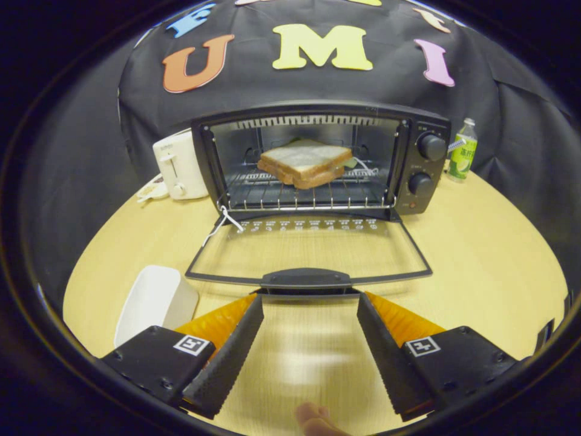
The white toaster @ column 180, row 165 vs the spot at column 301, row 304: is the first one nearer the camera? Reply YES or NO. NO
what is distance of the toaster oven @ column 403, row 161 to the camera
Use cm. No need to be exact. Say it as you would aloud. twenty-one centimetres
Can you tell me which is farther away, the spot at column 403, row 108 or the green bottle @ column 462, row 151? the green bottle @ column 462, row 151
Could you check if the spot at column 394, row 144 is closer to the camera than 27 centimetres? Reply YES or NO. YES
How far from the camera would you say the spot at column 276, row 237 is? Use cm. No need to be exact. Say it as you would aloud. twenty-seven centimetres
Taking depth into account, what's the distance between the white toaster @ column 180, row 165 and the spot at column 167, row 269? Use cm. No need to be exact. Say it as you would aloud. twenty-five centimetres
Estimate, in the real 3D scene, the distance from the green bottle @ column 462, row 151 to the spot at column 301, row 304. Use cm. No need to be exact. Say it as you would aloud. forty-nine centimetres
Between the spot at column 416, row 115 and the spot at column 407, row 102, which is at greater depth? the spot at column 407, row 102
